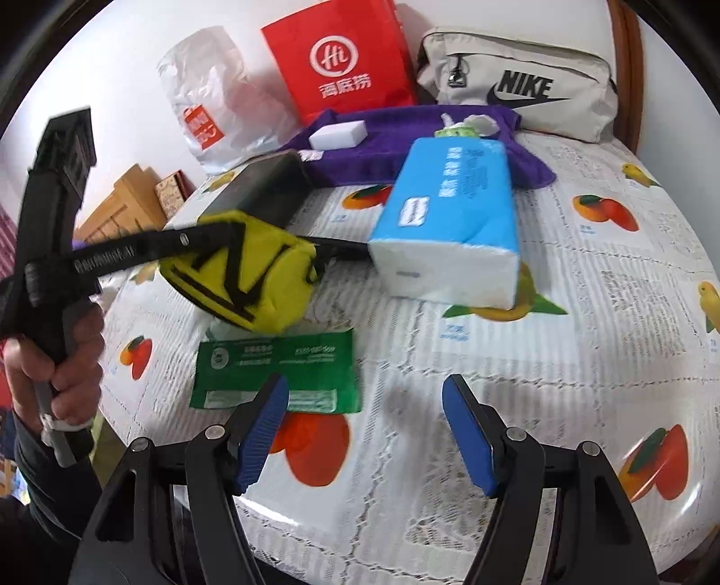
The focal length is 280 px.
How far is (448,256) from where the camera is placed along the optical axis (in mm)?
148

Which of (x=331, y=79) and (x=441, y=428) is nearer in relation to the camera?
(x=441, y=428)

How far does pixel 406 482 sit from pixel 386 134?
1.467ft

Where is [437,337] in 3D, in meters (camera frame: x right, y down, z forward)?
(0.045, 0.019, 0.170)

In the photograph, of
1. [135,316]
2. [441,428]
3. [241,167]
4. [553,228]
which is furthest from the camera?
[241,167]

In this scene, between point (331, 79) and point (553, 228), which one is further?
point (331, 79)

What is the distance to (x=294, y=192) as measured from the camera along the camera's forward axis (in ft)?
0.95

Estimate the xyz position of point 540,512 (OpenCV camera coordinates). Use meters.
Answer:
(0.090, 0.106, 0.091)

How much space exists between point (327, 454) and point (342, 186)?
28.6cm

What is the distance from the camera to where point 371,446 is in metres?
0.14

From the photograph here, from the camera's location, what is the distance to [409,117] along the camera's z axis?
37.8 centimetres

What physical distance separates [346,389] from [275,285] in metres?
0.08

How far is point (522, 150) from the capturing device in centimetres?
22.3

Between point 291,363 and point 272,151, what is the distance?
48.9cm

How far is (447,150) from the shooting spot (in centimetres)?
19.5

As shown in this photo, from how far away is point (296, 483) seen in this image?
13.6 cm

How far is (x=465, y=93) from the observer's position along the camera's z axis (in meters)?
0.32

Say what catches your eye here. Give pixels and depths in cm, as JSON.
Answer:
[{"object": "flat green packet", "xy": [318, 369], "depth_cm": 17.3}, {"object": "round table", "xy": [585, 315], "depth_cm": 14.6}, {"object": "pouch", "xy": [243, 275], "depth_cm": 16.5}]
